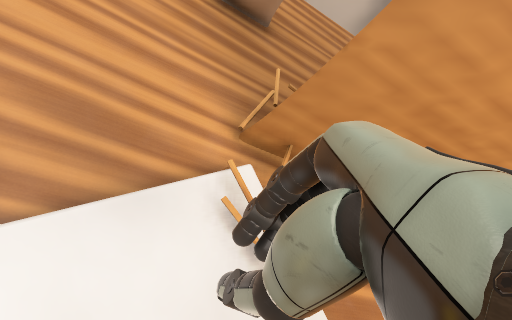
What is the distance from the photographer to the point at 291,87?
1.615 feet

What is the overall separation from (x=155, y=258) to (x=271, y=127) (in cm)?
20.1

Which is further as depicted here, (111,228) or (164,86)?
(164,86)

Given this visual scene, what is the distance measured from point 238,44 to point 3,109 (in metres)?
0.359

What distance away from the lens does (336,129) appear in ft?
0.418

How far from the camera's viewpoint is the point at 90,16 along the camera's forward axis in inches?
15.04

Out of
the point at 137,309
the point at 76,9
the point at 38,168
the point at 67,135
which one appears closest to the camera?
the point at 137,309

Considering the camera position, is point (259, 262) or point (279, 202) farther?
point (259, 262)

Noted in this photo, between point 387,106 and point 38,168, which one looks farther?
point 387,106

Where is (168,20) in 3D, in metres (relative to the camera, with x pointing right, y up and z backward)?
(-0.128, 0.204, -0.463)

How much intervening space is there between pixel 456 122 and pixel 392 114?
7.7cm

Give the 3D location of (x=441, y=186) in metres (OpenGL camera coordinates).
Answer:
(0.039, -0.006, -0.066)

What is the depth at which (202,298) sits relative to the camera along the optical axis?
26.9 centimetres

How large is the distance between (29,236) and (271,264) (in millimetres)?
202

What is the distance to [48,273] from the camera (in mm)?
218

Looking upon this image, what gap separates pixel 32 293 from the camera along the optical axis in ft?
0.684

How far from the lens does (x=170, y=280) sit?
26.2 cm

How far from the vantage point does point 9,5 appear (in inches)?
12.88

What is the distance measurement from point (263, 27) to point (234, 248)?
467 millimetres

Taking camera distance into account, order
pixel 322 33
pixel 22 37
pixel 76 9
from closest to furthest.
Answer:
pixel 22 37 < pixel 76 9 < pixel 322 33

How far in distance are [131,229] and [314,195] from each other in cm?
16.6

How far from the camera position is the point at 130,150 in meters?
0.320

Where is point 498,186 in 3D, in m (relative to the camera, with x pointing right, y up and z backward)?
(0.048, -0.005, -0.062)
